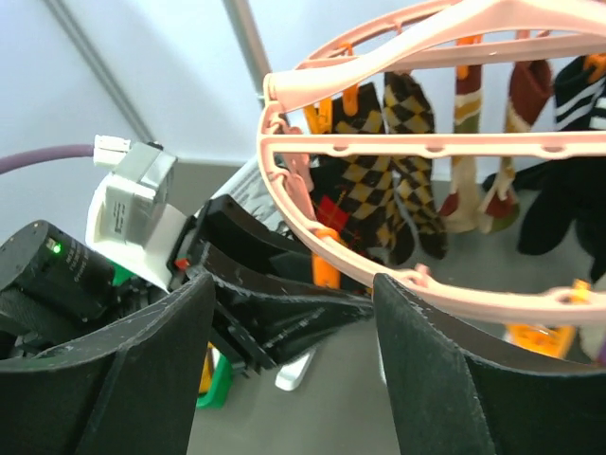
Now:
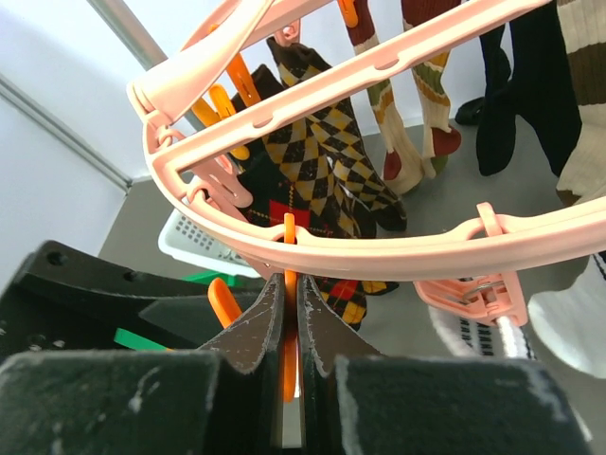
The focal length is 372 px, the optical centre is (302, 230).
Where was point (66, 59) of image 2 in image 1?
[153, 33]
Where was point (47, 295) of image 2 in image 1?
moved
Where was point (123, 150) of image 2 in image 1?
[172, 125]
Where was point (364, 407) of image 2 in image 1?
on the gripper
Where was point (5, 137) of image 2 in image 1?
[73, 86]
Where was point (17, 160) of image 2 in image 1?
[77, 109]
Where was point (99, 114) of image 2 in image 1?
[163, 88]
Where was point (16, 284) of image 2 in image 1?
moved
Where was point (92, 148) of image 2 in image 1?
[144, 116]
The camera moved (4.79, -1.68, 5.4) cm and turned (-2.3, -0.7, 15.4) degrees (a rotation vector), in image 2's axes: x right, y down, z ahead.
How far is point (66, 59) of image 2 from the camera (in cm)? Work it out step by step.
In image 1: (153, 33)
Lens distortion: small
With the camera's turn undone = (153, 33) rotated by (2.3, 0.7, -15.4) degrees = (106, 62)
Shift in x = 106 - 66 = 40 px
Pixels from centre = 106 - 302 = -196 px
Depth = (focal length * move right - pixels from centre * move ahead) / shift = (372 * 4.79 - (-196) * 5.4) / 40 = (1781.88 - (-1058.4)) / 40 = 2840.28 / 40 = 71.0 cm
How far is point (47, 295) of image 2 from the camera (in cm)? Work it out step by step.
In image 1: it moved, so can't triangulate
Depth ~ 16.0 cm
